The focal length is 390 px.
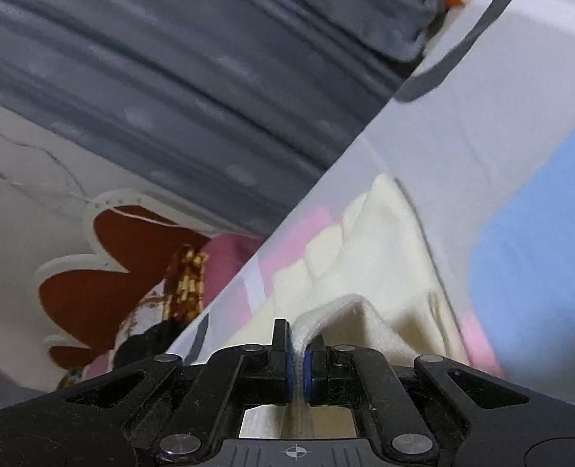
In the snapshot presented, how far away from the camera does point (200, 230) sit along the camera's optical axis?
1.404 m

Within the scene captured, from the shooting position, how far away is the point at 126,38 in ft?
2.941

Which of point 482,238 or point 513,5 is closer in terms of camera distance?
point 482,238

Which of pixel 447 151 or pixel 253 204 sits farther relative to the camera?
pixel 253 204

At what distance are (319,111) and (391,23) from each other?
13.71 inches

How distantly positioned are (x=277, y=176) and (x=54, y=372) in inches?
66.79

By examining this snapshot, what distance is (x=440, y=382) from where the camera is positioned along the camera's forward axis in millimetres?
73

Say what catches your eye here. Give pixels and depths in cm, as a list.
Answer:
- garment (381,259): 25.6 cm

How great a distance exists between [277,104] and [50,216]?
97.9 cm

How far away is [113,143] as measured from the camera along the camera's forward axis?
1103 millimetres

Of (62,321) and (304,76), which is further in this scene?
(62,321)

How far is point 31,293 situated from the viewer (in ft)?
5.101

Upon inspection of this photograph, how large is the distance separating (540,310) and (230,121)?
3.420 ft

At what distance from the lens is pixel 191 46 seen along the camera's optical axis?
37.83 inches

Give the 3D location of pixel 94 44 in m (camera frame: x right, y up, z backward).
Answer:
(-0.526, 0.512, -0.887)

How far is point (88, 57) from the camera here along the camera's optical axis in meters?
0.907

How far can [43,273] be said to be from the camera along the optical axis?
1.465m

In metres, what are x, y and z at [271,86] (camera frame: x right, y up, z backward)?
(-0.048, 0.418, -1.064)
